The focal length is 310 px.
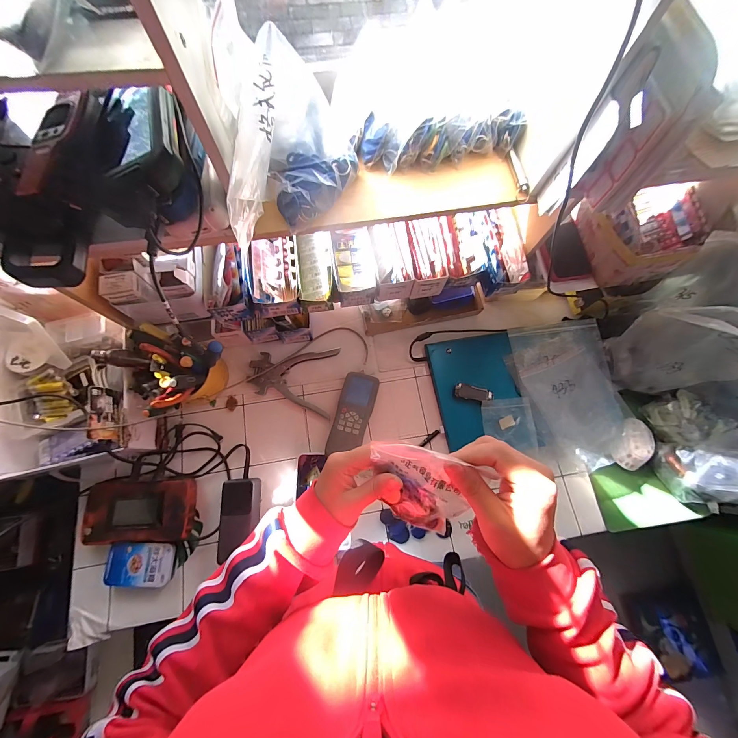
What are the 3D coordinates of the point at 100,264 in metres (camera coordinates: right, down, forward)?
(-0.395, -0.154, 0.461)

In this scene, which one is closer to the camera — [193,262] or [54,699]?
[193,262]

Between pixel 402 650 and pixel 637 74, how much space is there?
0.48m

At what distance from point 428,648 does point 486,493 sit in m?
0.11

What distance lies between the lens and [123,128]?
1.022 feet

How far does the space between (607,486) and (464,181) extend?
0.59 meters

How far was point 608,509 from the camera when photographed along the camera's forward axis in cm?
57.5

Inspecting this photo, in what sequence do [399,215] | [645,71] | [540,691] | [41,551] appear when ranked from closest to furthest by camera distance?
[540,691], [645,71], [399,215], [41,551]

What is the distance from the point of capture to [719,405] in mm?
526

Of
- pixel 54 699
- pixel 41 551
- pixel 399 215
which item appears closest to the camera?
pixel 399 215

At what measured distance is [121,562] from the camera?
1.663 feet

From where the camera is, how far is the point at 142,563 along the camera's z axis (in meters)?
0.51

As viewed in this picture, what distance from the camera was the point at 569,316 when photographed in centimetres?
67.8

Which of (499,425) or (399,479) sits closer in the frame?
(399,479)

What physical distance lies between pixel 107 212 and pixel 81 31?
0.13 m

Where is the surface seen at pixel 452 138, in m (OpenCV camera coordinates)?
(0.100, -0.276, 0.377)

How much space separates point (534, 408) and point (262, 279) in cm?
54.2

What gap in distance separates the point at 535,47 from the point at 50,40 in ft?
1.36

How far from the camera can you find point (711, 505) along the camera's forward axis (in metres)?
0.56

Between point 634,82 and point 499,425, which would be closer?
point 634,82

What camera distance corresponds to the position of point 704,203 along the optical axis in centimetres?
49.9

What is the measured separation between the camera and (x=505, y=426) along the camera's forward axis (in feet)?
1.92

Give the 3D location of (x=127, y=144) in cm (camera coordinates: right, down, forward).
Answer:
(-24.5, -22.7, 31.7)
